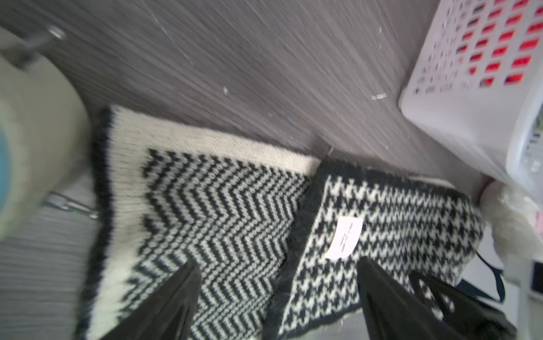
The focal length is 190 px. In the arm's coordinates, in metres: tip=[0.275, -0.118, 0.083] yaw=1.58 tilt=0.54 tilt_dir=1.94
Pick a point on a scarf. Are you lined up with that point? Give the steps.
Scarf: pixel (222, 211)
Going straight down, the gripper lands at: (233, 211)
Gap right in the picture ≈ -0.008 m
Gap up in the picture ≈ 0.003 m
Picture right, in the arm's axes = (cos(yaw), sin(yaw)) = (cos(1.58), sin(1.58)) = (-0.009, 1.000)
Picture up, in the arm's axes = (-sin(yaw), cos(yaw)) = (-1.000, -0.009)
Move = gap right × picture right + gap up × picture up = -0.008 × (-0.009, 1.000) + 0.003 × (-1.000, -0.009) = (-0.003, -0.008) m
Goal = tip + move = (0.275, -0.118) + (-0.003, -0.008) = (0.272, -0.126) m
Length of the move = √((-0.003)² + (-0.008)²) = 0.009 m
Lined up (within 0.02 m)? 0.009 < 0.02, so yes
